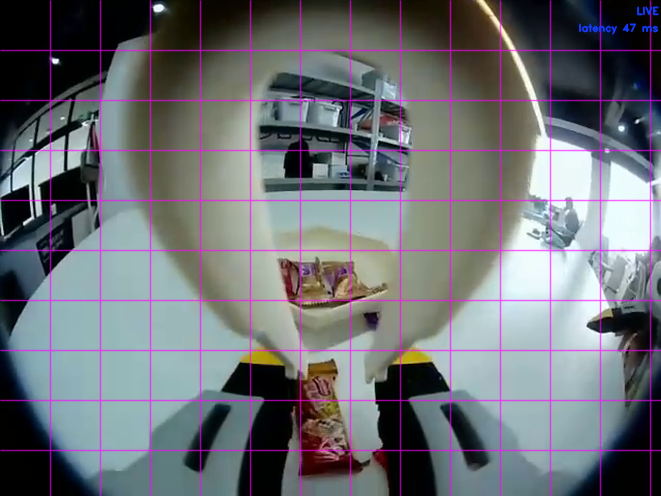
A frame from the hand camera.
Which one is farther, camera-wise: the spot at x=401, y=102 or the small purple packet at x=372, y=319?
spot at x=401, y=102

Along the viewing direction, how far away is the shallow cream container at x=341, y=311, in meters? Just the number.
0.18

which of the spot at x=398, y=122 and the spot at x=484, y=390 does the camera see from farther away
spot at x=398, y=122

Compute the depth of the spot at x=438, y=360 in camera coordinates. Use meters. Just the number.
0.16

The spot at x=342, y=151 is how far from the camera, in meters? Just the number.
2.74

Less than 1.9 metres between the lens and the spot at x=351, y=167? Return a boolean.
False

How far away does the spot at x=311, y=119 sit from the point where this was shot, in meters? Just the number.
1.87

